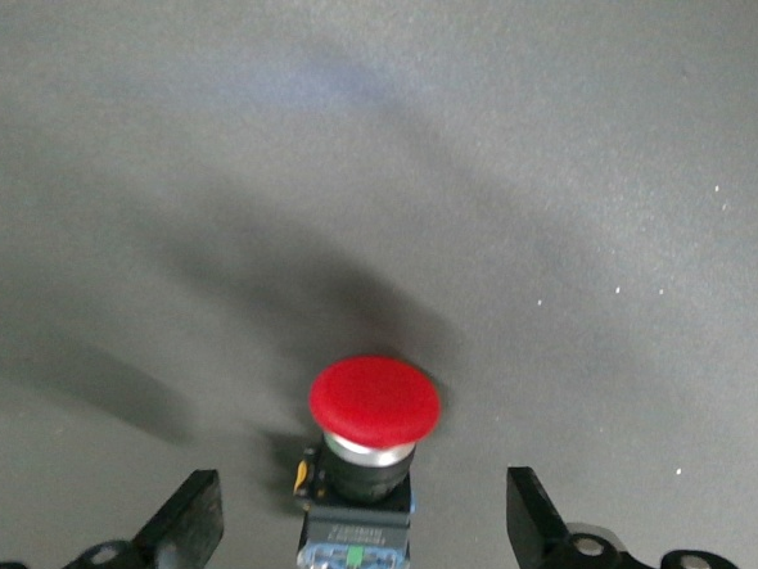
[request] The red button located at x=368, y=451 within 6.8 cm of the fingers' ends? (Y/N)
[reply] Y
